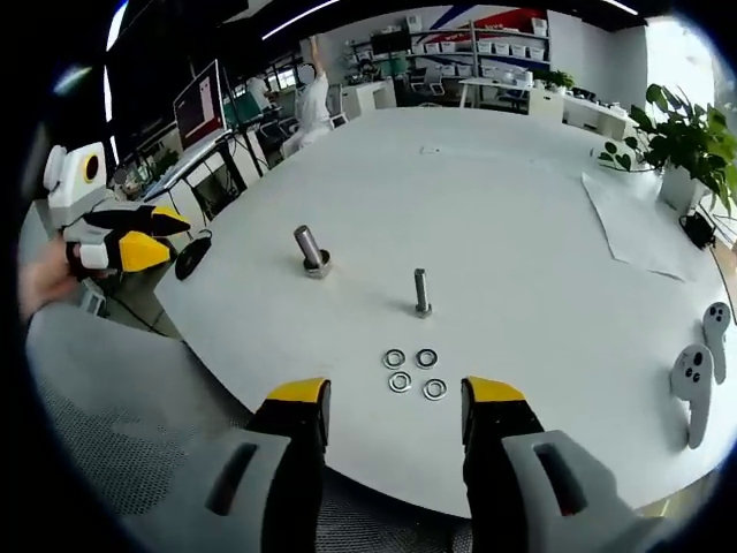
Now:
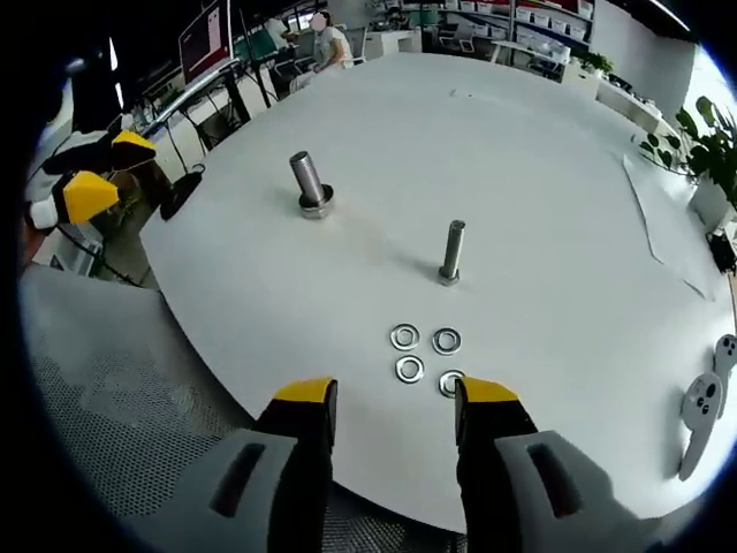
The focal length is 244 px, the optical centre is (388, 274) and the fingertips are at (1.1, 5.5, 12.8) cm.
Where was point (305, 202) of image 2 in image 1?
[308, 265]
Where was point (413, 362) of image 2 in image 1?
[402, 376]
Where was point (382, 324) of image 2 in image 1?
[376, 351]
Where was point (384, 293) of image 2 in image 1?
[375, 329]
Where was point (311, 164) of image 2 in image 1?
[310, 234]
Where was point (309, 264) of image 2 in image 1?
[315, 313]
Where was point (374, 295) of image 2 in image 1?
[368, 331]
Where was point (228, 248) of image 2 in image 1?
[246, 304]
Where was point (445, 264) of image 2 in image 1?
[419, 302]
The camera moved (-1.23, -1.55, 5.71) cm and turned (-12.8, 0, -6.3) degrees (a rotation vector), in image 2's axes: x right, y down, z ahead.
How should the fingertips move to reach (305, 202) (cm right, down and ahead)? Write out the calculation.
In image 1: (308, 265)
Lens distortion: small
Without the rotation = (308, 265) rotated by (12.8, 0, 6.3) degrees = (310, 200)
Shift in x = 310 - 305 = 5 px, too small to triangulate
Depth ≈ 21.9 cm
Right of the camera ≈ -8.0 cm
Down from the camera ≈ -7.0 cm
From the fingertips = (right, down, depth) - fingertips = (-8.0, -7.0, 21.9) - (1.1, 5.5, 12.8) = (-9.1, -12.5, 9.1) cm
Between the fingers? no
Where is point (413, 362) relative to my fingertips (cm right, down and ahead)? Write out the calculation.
In image 1: (402, 376)
Lens distortion: too large to triangulate
Depth ≈ 15.5 cm
Right of the camera ≈ 1.7 cm
Down from the camera ≈ 5.9 cm
From the fingertips = (right, down, depth) - fingertips = (1.7, 5.9, 15.5) - (1.1, 5.5, 12.8) = (0.6, 0.4, 2.7) cm
Between the fingers? no
